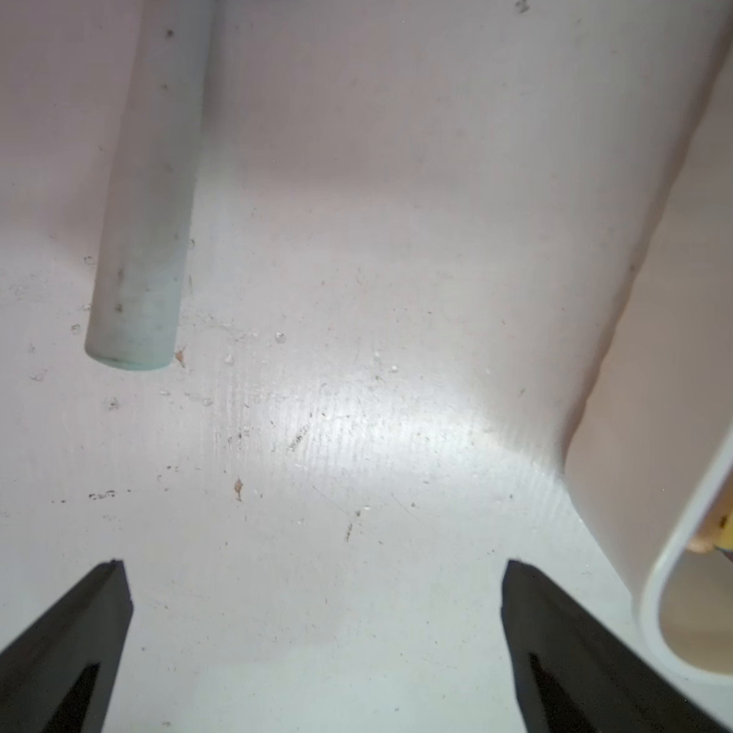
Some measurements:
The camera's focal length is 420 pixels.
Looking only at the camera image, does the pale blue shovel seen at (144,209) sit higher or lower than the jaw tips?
Higher
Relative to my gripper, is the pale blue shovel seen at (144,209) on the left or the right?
Left
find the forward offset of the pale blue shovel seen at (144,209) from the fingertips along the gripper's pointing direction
6 cm
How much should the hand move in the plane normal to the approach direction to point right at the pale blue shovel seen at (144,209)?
Left 5 cm, up 7 cm
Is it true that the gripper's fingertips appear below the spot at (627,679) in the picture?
No
